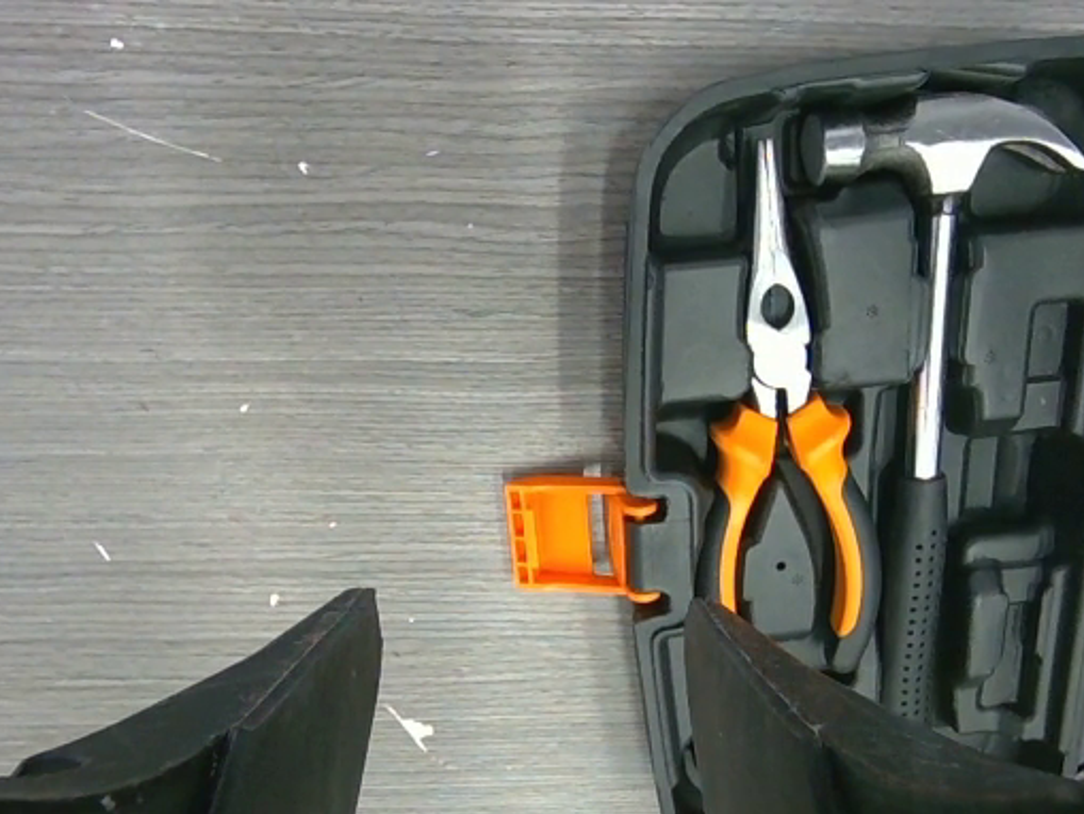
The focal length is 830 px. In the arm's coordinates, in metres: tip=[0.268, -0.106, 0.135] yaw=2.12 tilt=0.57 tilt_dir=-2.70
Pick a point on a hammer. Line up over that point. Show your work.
Hammer: pixel (935, 139)
Where the gripper would land: (499, 451)
Error right in the image ≈ 0.112 m
Error up in the image ≈ 0.092 m
Image right, in the arm's axes = (cos(yaw), sin(yaw)) = (cos(2.12), sin(2.12)) = (-0.522, 0.853)
Image up, in the arm's axes = (-sin(yaw), cos(yaw)) = (-0.853, -0.522)
Move = error right × image right + error up × image up = 0.112 × (-0.522, 0.853) + 0.092 × (-0.853, -0.522) = (-0.137, 0.048) m
Target = tip + move = (0.268, -0.106) + (-0.137, 0.048) = (0.131, -0.058) m
Distance to move = √((-0.137)² + 0.048²) = 0.145 m
Lined up before the move (within 0.02 m)? 0.145 ≥ 0.02, so no
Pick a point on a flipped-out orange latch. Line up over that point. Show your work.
Flipped-out orange latch: pixel (548, 506)
Where the gripper would land: (499, 451)
Error right in the image ≈ 0.015 m
Error up in the image ≈ -0.015 m
Image right, in the arm's axes = (cos(yaw), sin(yaw)) = (cos(2.12), sin(2.12)) = (-0.522, 0.853)
Image up, in the arm's axes = (-sin(yaw), cos(yaw)) = (-0.853, -0.522)
Move = error right × image right + error up × image up = 0.015 × (-0.522, 0.853) + (-0.015) × (-0.853, -0.522) = (0.005, 0.021) m
Target = tip + move = (0.268, -0.106) + (0.005, 0.021) = (0.273, -0.085) m
Distance to move = √(0.005² + 0.021²) = 0.022 m
Lined up before the move (within 0.02 m)? 0.022 ≥ 0.02, so no
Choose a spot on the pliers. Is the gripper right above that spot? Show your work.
Pliers: pixel (776, 318)
Where the gripper would land: (499, 451)
Error right in the image ≈ 0.077 m
Error up in the image ≈ 0.045 m
Image right, in the arm's axes = (cos(yaw), sin(yaw)) = (cos(2.12), sin(2.12)) = (-0.522, 0.853)
Image up, in the arm's axes = (-sin(yaw), cos(yaw)) = (-0.853, -0.522)
Move = error right × image right + error up × image up = 0.077 × (-0.522, 0.853) + 0.045 × (-0.853, -0.522) = (-0.079, 0.042) m
Target = tip + move = (0.268, -0.106) + (-0.079, 0.042) = (0.189, -0.064) m
Distance to move = √((-0.079)² + 0.042²) = 0.089 m
Lined up (within 0.02 m)? 0.089 ≥ 0.02, so no
